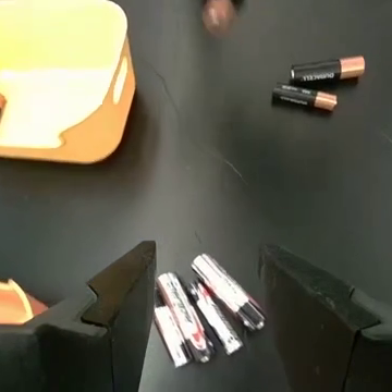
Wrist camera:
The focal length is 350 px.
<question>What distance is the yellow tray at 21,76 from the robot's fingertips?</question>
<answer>28.0 cm</answer>
